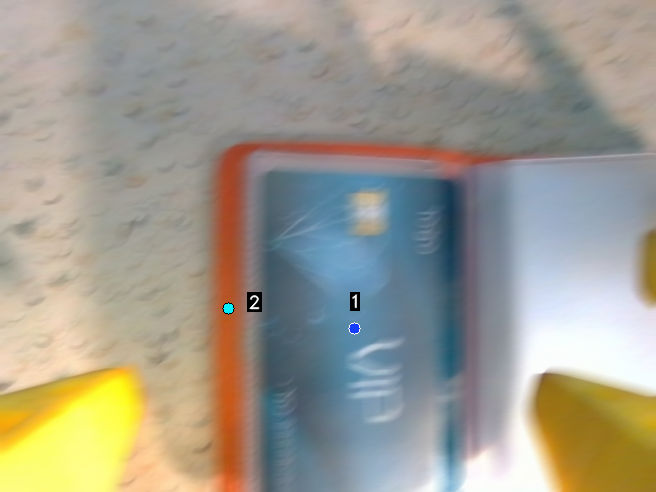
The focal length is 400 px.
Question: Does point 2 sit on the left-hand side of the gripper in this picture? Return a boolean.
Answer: True

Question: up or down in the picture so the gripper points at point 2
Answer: up

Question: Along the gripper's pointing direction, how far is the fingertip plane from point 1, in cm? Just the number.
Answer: 1.2

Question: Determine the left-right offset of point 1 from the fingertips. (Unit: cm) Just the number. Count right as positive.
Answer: +0.5

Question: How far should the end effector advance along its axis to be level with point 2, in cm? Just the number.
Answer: 1.6

